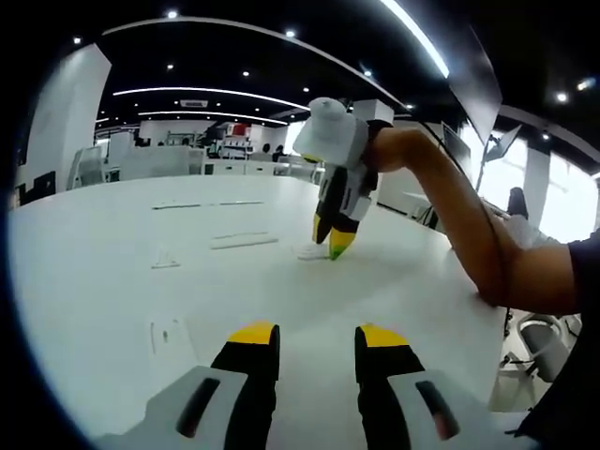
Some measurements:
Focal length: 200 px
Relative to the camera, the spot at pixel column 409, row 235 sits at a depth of 1.5 ft.
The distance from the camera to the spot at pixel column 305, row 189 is 2.7 ft.
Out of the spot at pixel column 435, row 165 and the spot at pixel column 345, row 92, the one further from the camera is the spot at pixel column 345, row 92.
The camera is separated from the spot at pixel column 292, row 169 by 9.1 ft.
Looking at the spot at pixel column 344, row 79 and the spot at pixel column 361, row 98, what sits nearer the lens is the spot at pixel column 344, row 79.
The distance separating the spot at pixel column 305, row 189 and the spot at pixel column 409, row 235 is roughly 1.6 ft.
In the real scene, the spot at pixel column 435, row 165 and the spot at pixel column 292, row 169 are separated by 8.9 ft, point to point.
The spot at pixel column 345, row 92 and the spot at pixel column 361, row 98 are 1.6 ft apart.
